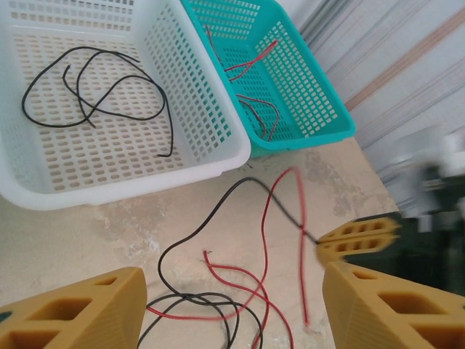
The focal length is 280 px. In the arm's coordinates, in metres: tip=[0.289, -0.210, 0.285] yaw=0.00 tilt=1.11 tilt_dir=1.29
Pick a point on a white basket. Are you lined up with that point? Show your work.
White basket: pixel (54, 169)
Where the gripper would land if lowered straight down: (107, 329)
Gap right in the image ≈ -0.100 m
Gap up in the image ≈ 0.161 m
Image right, in the arm's axes = (cos(yaw), sin(yaw)) = (cos(0.00), sin(0.00)) = (1.000, 0.000)
Image up, in the arm's axes = (-sin(yaw), cos(yaw)) = (0.000, 1.000)
Move = gap right × image right + gap up × image up = -0.100 × (1.000, 0.000) + 0.161 × (0.000, 1.000) = (-0.100, 0.161) m
Goal = tip + move = (0.289, -0.210) + (-0.100, 0.161) = (0.189, -0.049) m
Length of the move = √((-0.100)² + 0.161²) = 0.190 m
Lined up (within 0.02 m)? 0.190 ≥ 0.02, so no
